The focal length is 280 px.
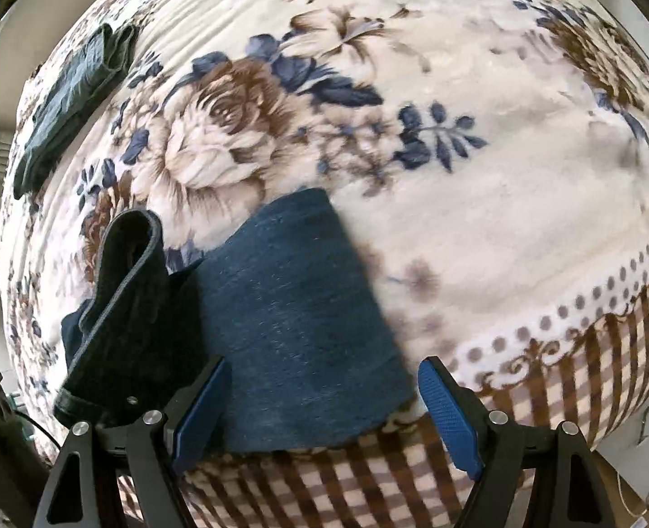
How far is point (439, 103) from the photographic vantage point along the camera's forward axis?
0.18 metres

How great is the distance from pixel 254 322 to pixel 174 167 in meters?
0.19

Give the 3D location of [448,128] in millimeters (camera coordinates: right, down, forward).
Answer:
(95, -107, 183)

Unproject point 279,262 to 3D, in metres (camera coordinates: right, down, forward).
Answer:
(-0.025, -0.001, 0.156)

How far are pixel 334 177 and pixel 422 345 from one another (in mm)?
139

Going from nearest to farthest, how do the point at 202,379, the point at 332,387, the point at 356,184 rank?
the point at 202,379, the point at 332,387, the point at 356,184

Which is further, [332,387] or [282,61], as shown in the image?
[282,61]

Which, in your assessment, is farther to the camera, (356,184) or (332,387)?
(356,184)

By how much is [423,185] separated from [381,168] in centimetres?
3.3

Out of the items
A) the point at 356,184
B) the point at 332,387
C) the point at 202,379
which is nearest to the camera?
the point at 202,379

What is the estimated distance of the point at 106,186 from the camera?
0.885 ft

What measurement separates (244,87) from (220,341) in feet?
0.76

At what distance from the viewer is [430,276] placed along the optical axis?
18.7 cm

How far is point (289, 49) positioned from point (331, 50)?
0.04m

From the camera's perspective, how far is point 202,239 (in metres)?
0.23

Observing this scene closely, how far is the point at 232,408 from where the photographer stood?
0.507 ft

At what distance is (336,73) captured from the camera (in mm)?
203

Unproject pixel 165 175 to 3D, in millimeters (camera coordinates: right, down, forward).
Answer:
(-160, -92, 239)

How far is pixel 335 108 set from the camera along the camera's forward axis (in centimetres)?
20.3

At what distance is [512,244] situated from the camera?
17.3 cm

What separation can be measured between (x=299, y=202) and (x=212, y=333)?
0.10 meters

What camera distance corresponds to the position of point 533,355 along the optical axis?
16.4 centimetres
